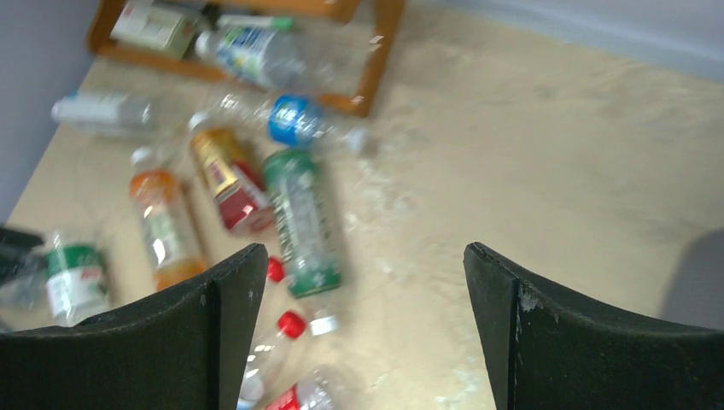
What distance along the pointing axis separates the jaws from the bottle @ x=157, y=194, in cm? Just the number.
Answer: 23.9
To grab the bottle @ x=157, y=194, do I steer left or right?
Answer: left
